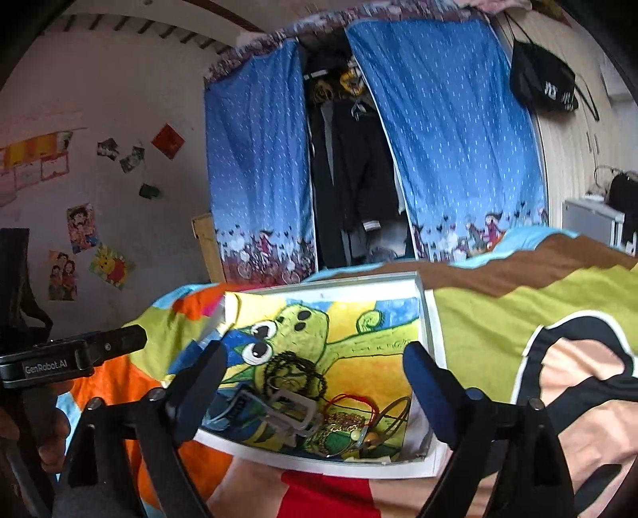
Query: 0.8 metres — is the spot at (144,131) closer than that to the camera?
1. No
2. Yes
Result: 1. No
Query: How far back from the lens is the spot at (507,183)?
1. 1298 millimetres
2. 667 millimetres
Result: 2. 667 millimetres
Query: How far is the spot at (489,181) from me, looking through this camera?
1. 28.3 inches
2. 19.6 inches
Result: 1. 28.3 inches
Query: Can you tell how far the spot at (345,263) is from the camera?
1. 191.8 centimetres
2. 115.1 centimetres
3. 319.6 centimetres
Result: 2. 115.1 centimetres
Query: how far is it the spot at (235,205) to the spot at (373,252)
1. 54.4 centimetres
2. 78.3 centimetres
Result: 2. 78.3 centimetres
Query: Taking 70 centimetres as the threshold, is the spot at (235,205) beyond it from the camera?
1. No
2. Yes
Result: 2. Yes
